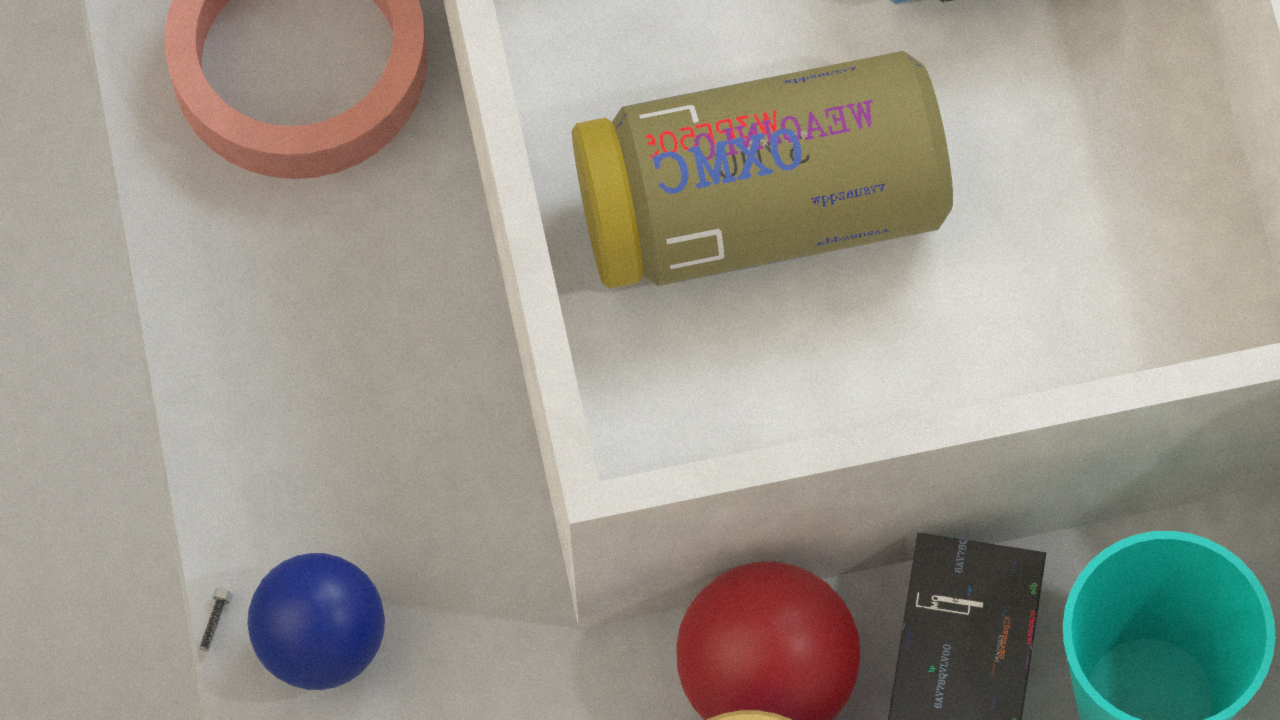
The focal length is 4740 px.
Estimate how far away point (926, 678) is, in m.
1.703
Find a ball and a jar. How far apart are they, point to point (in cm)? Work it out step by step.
Ball: pixel (316, 621), depth ≈ 170.3 cm
Jar: pixel (764, 171), depth ≈ 174.1 cm
Offset across the image ≈ 23.0 cm
Depth offset = 174.1 − 170.3 = 3.8 cm
Straight-line distance = √(offset across the image² + depth offset²) = √(23.0² + 3.8²) = 23.3 cm
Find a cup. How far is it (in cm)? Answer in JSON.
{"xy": [1167, 631], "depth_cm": 173.5}
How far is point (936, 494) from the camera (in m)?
1.694
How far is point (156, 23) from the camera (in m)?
1.842
